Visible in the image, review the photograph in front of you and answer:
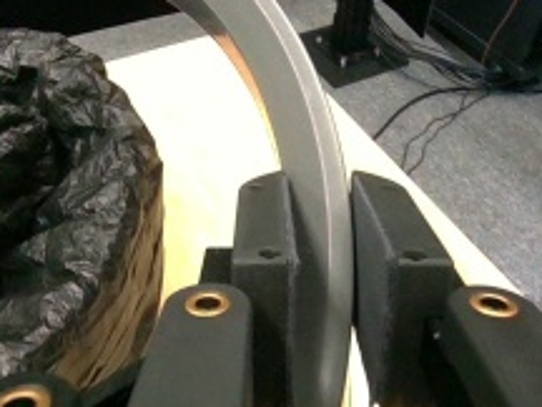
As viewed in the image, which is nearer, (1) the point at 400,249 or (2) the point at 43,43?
(1) the point at 400,249

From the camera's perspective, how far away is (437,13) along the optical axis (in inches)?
66.46

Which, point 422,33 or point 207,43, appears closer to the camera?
point 207,43

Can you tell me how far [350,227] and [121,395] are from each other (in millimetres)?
49

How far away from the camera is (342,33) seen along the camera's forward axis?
5.776 feet

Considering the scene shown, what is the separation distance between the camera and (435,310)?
78 millimetres

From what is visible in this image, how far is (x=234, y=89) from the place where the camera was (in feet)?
2.358

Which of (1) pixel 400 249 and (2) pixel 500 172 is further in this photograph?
(2) pixel 500 172

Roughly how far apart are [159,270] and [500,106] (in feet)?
5.473

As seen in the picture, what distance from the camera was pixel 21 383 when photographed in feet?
0.198

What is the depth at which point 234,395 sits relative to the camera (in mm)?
57

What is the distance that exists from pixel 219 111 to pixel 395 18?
4.079 ft

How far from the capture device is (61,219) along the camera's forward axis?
0.230m

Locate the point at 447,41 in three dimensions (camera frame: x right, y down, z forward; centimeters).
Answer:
(57.1, -52.4, 175.9)

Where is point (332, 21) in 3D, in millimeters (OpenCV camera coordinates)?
(220, -653, 1944)

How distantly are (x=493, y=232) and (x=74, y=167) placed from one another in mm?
1297

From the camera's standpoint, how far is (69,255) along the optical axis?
21.0cm

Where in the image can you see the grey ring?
[284,84]
